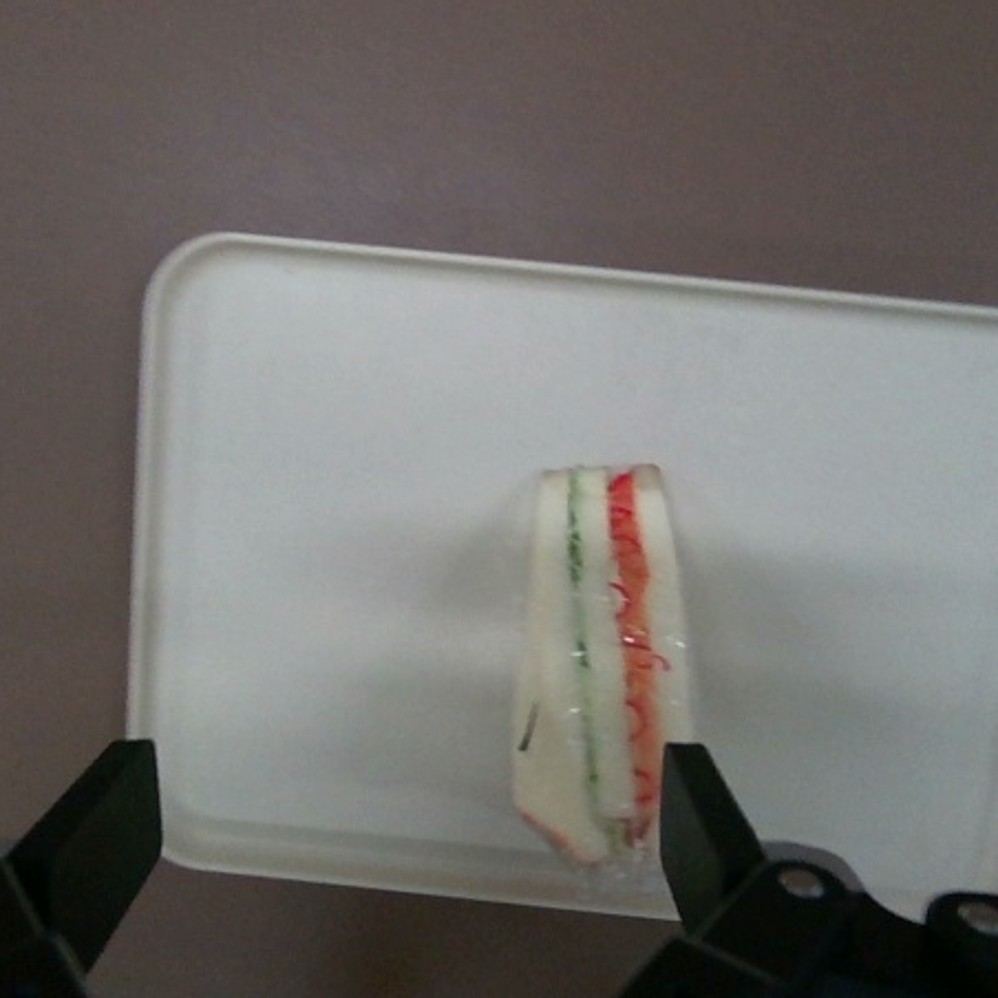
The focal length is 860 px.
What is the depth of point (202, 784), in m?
0.367
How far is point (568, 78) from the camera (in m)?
0.327
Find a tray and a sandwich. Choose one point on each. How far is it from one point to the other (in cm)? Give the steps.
Tray: pixel (319, 513), depth ≈ 35.0 cm
Sandwich: pixel (606, 659), depth ≈ 31.0 cm
Gap across the image ≈ 12.3 cm
Depth gap = 35.0 - 31.0 = 4.0 cm
Distance = sqrt(gap across the image^2 + depth gap^2) = sqrt(12.3^2 + 4.0^2) = 12.9 cm
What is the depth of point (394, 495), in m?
0.348
